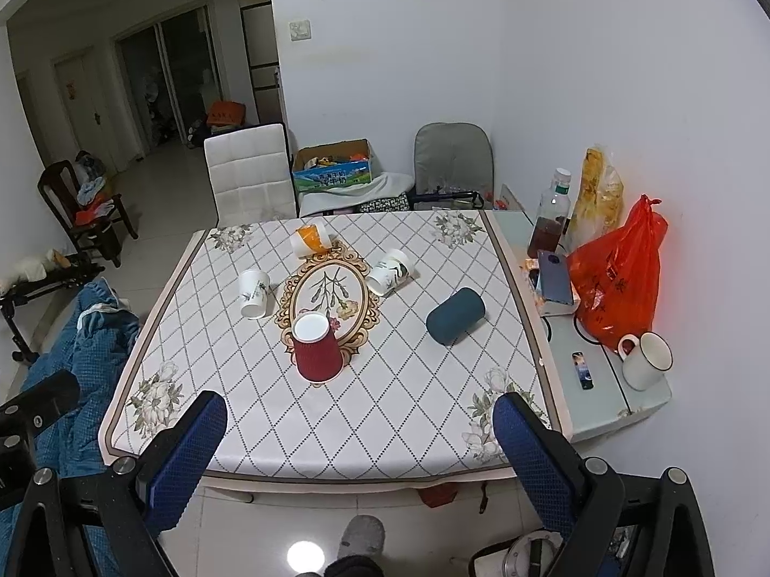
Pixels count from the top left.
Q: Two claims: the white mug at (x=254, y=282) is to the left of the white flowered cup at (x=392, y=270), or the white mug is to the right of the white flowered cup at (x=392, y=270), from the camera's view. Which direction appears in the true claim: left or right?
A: left
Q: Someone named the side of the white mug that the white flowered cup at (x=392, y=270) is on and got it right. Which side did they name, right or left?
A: right
